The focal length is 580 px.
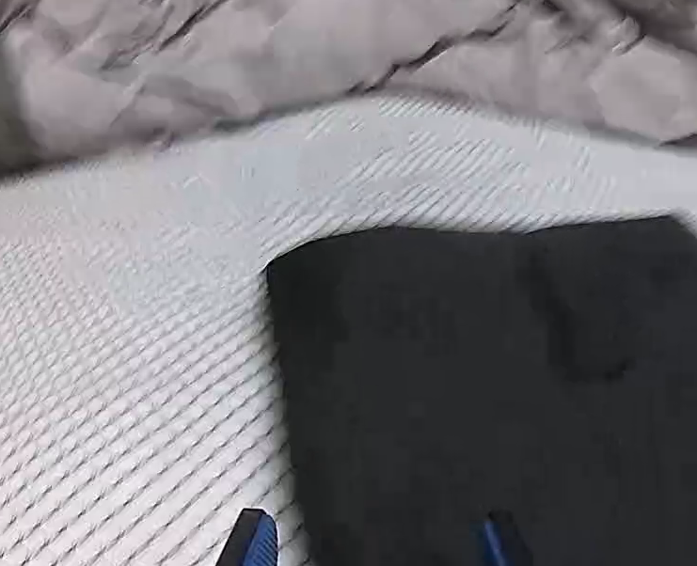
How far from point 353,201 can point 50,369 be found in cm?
26.4

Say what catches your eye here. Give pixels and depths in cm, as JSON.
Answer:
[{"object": "rumpled grey duvet", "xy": [301, 40], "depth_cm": 64.6}]

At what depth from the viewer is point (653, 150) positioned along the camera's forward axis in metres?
0.652

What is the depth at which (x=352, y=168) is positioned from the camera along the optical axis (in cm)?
50.6

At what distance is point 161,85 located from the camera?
562 millimetres

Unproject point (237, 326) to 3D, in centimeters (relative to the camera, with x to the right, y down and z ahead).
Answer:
(-5.6, 2.1, 29.2)

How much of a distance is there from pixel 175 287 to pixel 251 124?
0.322 metres

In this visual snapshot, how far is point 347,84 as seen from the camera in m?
0.650

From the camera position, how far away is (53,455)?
0.679ft

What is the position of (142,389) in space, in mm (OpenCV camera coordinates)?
(-92, 44, 245)

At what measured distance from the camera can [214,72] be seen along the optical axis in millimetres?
596

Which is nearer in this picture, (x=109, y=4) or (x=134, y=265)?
(x=134, y=265)

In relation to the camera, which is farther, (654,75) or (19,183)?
(654,75)

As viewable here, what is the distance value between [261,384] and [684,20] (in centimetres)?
80.2

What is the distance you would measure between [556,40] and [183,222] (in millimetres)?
581

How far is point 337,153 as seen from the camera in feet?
1.757

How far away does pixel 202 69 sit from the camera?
59.1cm

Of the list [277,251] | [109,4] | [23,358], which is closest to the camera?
[23,358]
